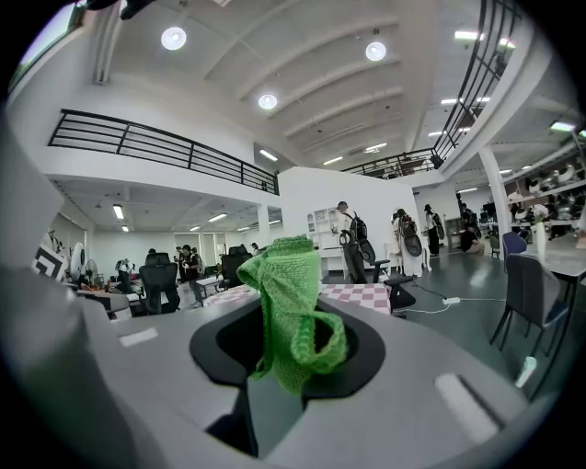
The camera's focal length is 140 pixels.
### Quick one: depth of the surface at 271,264? Use a full sentence.
The surface at 271,264 has a depth from the camera of 8 cm.

### What's the depth to the surface at 206,188? Use a full sentence.
Along the camera's viewing axis, the surface at 206,188 is 266 cm out.

### Which is closest to the camera between the surface at 330,276 and the surface at 388,272? Use a full sentence.
Checking the surface at 330,276 against the surface at 388,272, the one with less depth is the surface at 388,272.

### How far back from the lens is the surface at 258,200? Use a full sentence.
Looking through the camera, the surface at 258,200 is about 399 cm away.

